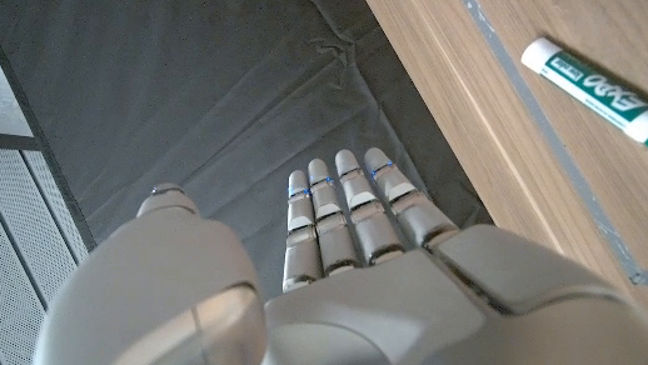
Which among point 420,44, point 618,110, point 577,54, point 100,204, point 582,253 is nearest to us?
point 618,110

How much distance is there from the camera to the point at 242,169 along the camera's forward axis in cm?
59.9

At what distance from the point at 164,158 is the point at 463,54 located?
615 millimetres

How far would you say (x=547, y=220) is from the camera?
1.178 feet

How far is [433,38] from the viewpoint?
386 millimetres

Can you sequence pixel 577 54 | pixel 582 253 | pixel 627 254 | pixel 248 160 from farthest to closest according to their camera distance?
pixel 248 160 > pixel 582 253 > pixel 627 254 > pixel 577 54

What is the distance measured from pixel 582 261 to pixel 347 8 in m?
0.516

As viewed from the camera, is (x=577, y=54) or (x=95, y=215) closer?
(x=577, y=54)

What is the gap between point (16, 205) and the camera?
44.05 inches

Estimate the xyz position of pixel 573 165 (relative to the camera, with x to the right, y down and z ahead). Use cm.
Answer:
(22.2, -1.3, 26.9)

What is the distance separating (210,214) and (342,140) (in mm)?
330

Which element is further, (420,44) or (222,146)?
(222,146)

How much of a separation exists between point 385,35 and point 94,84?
707 mm

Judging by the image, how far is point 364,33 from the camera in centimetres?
55.3

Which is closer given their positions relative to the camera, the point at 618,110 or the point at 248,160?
the point at 618,110

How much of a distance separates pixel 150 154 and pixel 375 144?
1.711 feet

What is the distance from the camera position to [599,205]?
10.42 inches

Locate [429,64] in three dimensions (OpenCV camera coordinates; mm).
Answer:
(155, -160, 436)

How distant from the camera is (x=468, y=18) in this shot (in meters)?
0.298

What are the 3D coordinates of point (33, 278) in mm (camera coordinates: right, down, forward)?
(-1205, 364, 1044)

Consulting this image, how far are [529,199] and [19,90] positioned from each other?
1183 millimetres

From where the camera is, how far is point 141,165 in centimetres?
64.4

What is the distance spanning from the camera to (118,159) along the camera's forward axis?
657 millimetres
